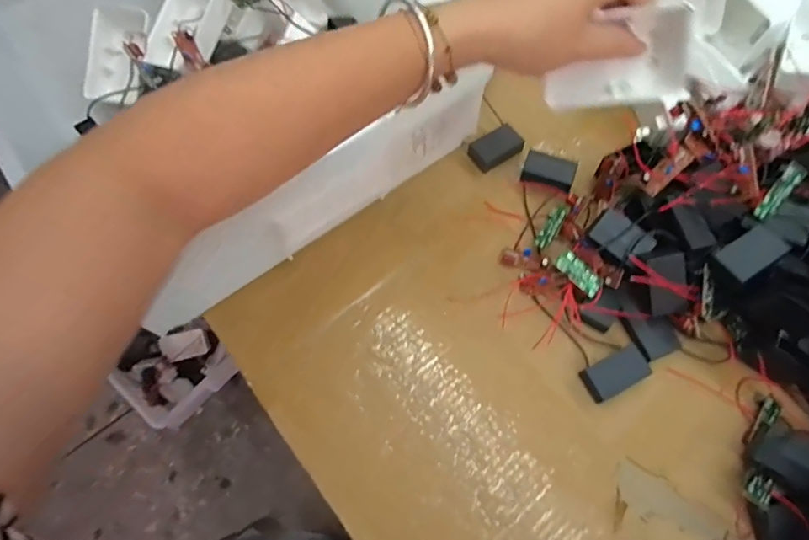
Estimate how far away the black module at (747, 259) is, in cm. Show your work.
Edge pixels: (715, 280), (779, 236)
Real size ≈ 5.8 cm
Size in pixels = √((779 - 715)² + (280 - 236)²) = 78 px
Focal length ≈ 480 px
Depth = focal length · real size / size in pixels = 480 · 5.8 / 78 = 35.7 cm
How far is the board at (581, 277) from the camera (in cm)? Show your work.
Edge pixels: (559, 255), (598, 292)
Real size ≈ 4.3 cm
Size in pixels = √((598 - 559)² + (292 - 255)²) = 54 px
Depth = focal length · real size / size in pixels = 480 · 4.3 / 54 = 38.2 cm
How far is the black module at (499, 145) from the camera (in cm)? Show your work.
Edge pixels: (472, 161), (518, 133)
Real size ≈ 5.2 cm
Size in pixels = √((518 - 472)² + (161 - 133)²) = 54 px
Depth = focal length · real size / size in pixels = 480 · 5.2 / 54 = 46.2 cm
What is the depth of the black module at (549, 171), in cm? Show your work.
Edge pixels: (523, 163), (574, 178)
Real size ≈ 5.0 cm
Size in pixels = √((574 - 523)² + (178 - 163)²) = 53 px
Depth = focal length · real size / size in pixels = 480 · 5.0 / 53 = 45.3 cm
